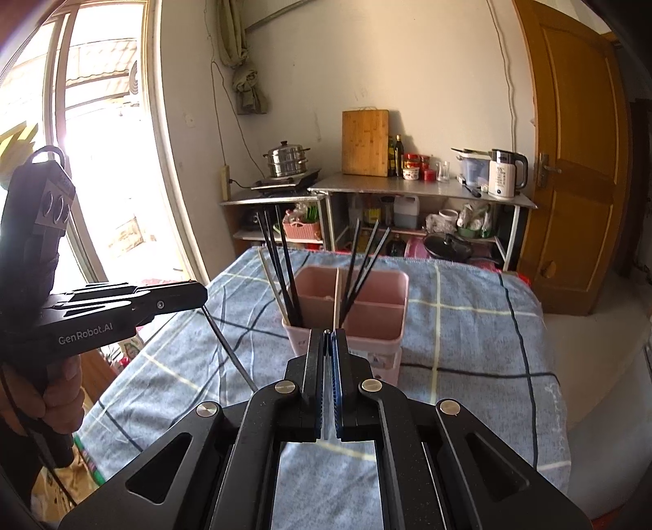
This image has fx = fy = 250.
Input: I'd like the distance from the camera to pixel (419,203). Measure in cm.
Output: Approximately 149.0 cm.
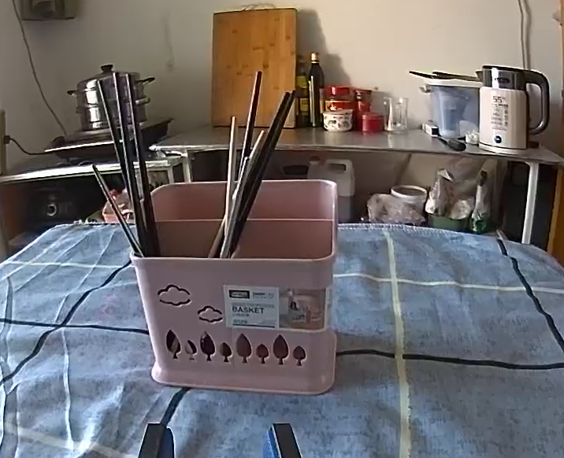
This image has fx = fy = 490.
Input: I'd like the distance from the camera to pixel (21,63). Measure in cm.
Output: Approximately 159.3 cm.
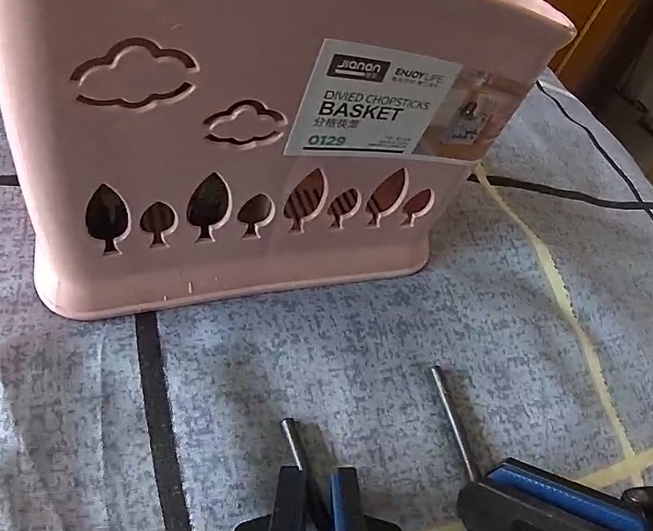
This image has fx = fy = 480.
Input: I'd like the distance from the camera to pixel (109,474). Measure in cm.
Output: Approximately 10.5 cm.
